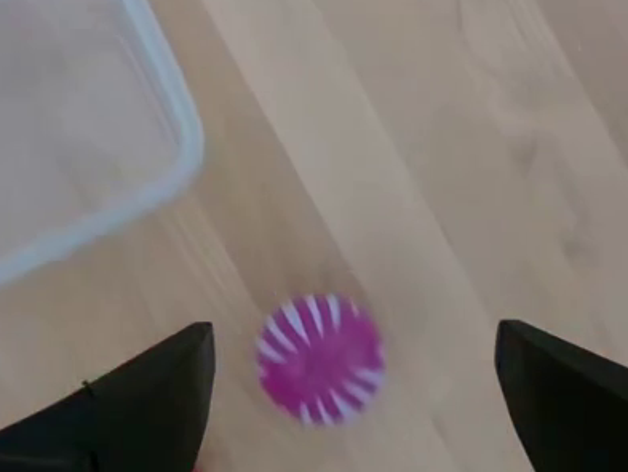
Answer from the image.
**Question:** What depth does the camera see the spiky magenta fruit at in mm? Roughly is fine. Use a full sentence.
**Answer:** The camera sees the spiky magenta fruit at a depth of 213mm.

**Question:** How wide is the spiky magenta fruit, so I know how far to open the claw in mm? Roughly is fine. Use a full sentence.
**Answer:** The breadth of the spiky magenta fruit is about 52mm.

